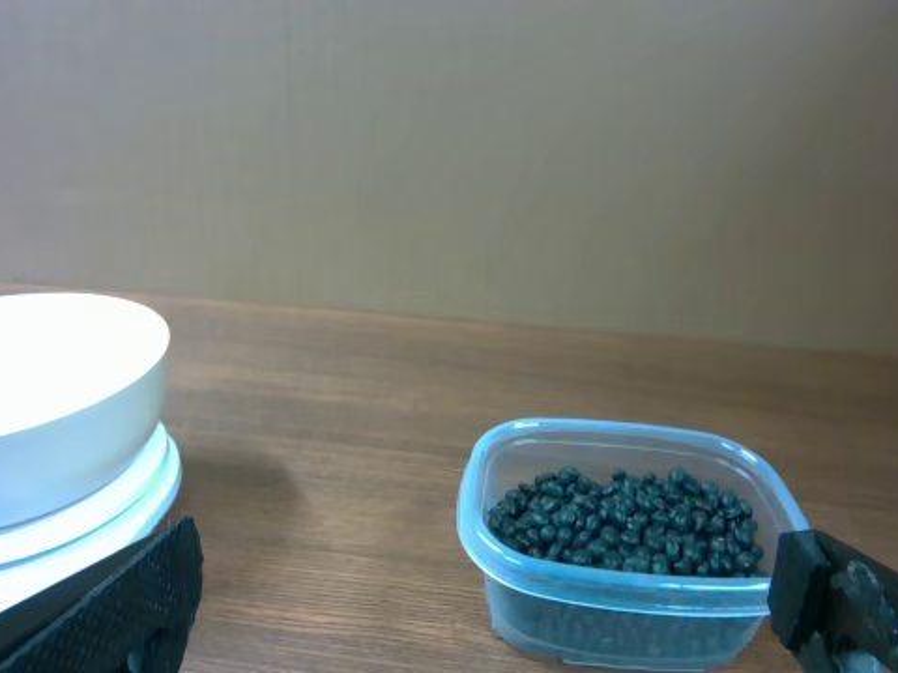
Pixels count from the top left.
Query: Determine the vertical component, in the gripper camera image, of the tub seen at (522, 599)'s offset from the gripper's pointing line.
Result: Down: 13.6cm.
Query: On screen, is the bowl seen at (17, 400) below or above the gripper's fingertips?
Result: Above.
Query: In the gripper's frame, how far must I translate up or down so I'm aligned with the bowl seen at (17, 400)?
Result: Down: 11.8cm.
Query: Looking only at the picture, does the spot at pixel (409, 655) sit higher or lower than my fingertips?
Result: Lower.
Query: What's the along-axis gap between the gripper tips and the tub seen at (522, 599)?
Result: About 11.4cm.
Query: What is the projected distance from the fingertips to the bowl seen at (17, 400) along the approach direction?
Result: About 24.4cm.
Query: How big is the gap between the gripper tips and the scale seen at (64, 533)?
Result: About 29.5cm.
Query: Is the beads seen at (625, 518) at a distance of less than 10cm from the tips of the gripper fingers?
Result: No.
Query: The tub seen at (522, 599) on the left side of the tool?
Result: No.
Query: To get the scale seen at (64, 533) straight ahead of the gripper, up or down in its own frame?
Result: Down.
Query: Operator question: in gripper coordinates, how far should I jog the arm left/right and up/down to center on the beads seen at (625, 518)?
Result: Right: 6.2cm / down: 13.4cm.
